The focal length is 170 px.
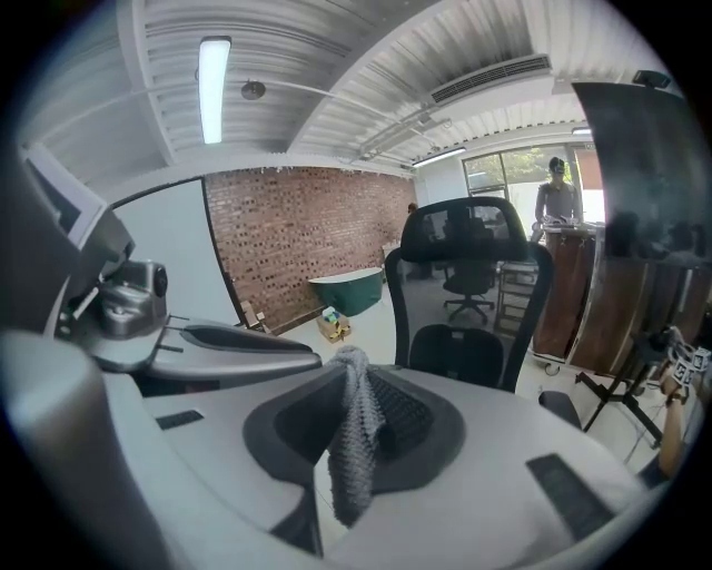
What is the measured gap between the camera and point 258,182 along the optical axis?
6.262 feet

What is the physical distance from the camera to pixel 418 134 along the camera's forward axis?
2.08m

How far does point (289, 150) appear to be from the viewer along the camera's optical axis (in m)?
2.06

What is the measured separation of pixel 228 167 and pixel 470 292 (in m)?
2.81

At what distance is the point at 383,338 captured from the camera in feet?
5.86

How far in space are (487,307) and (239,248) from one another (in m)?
2.46

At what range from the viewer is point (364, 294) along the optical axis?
2500mm

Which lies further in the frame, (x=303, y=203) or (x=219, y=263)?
(x=303, y=203)

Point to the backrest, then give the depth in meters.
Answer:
(468, 293), 0.449 meters

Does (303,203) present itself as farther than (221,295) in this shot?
Yes

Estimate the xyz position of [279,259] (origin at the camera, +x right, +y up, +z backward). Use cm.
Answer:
(-110.5, 31.8, -224.2)

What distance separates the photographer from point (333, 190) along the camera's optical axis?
267.0 centimetres

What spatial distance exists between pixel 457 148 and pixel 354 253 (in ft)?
9.38

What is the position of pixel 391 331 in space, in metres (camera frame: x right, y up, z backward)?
(0.388, -0.570, -1.897)

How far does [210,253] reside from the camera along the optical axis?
2.321ft

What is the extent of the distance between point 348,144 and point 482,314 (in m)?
3.35

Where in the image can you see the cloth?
[355, 439]

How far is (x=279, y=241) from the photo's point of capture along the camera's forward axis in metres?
2.21

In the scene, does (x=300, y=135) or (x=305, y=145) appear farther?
(x=305, y=145)
